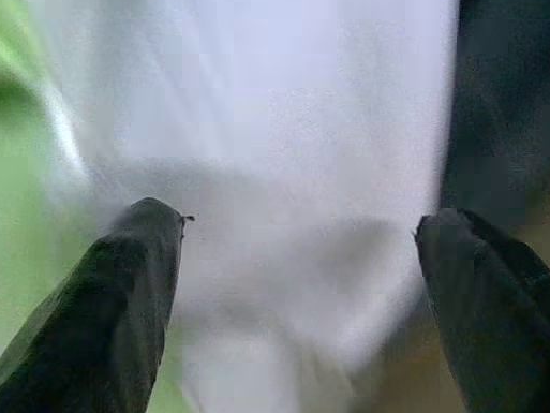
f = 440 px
Please tell me the depth of point column 485, row 314 as seen from the camera. (Unit: centimetres) No need to be exact. Tell me briefly. -> The camera is separated from point column 485, row 314 by 8 cm.
Compute the depth of point column 97, row 248 in camera coordinates. (Unit: centimetres) No need to be exact. Tell me briefly. -> The estimated depth of point column 97, row 248 from the camera is 8 cm.
Determine whether point column 434, row 256 is located at a distance greater than 4 cm from the camera. (Y/N) -> Y
From the camera, how far is point column 140, row 293? (Unit: centimetres) No need to be exact. Tell me briefly. -> In this image, the depth of point column 140, row 293 is roughly 7 cm.
What distance is point column 509, row 314 from the camera at? (Unit: centimetres) No need to be exact. Tell me briefly. -> Point column 509, row 314 is at a depth of 7 cm.
What's the depth to point column 469, row 368? (Unit: centimetres) No need to be exact. Tell me briefly. -> Point column 469, row 368 appears at a camera distance of 8 cm.
Give me the depth of point column 132, row 267. (Unit: centimetres) No need to be exact. Tell me briefly. -> From where the picture was taken, point column 132, row 267 is about 7 cm away.
How far from point column 469, row 368 is point column 509, row 314? (Unit: centimetres) No need to be exact. Tell me briefly. -> Point column 469, row 368 lies at a distance from point column 509, row 314 of about 2 cm.
